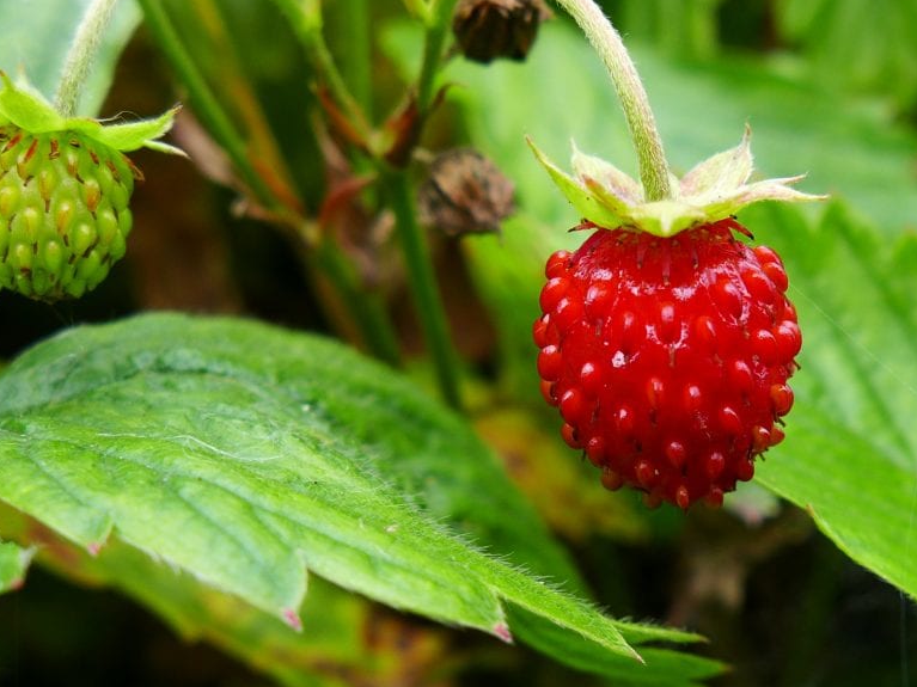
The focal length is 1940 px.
Estimate the red wild strawberry at pixel 668,331's real width, not how big it looks in the image.
Options: 2.3 cm | 1.2 cm

1.2 cm

Give the 3D distance separating the green leaf at pixel 256,466 and the red wild strawberry at pixel 668,331.
Options: 6.7 cm | 3.6 cm | 1.9 cm

1.9 cm

For this image, determine the depth of the red wild strawberry at pixel 668,331.
Options: 4.7 cm | 28.3 cm | 15.6 cm | 8.6 cm

8.6 cm

